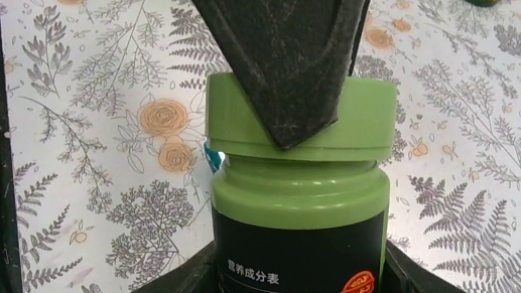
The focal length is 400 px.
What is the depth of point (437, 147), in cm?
36.1
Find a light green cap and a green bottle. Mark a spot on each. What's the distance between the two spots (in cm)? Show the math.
Light green cap: at (360, 137), depth ≈ 8.7 cm
Green bottle: at (299, 212), depth ≈ 8.7 cm
Gap in the image plane ≈ 2.1 cm
Depth gap = 8.7 - 8.7 = 0.0 cm
Distance = √(gap in the image plane² + depth gap²) = √(2.1² + 0.0²) = 2.1 cm
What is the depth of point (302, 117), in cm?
7.8
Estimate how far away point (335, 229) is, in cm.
9.0
